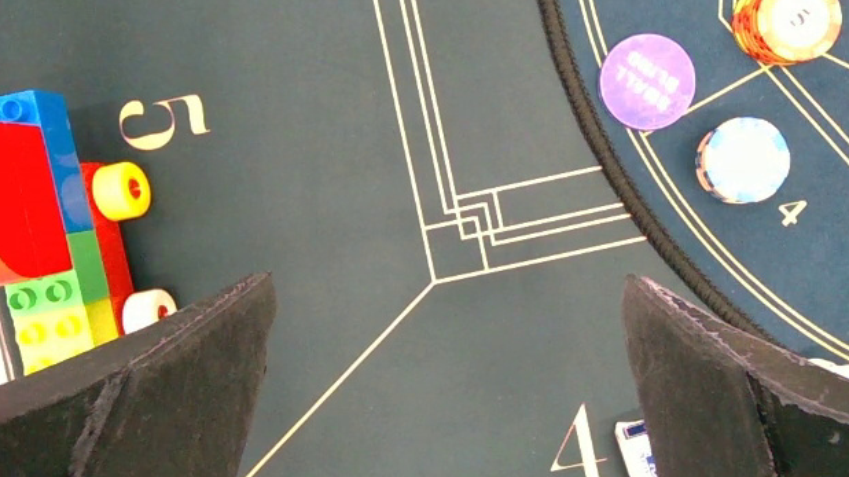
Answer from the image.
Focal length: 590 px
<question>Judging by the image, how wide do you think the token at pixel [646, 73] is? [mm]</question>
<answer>47 mm</answer>
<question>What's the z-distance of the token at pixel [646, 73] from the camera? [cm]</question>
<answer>29 cm</answer>
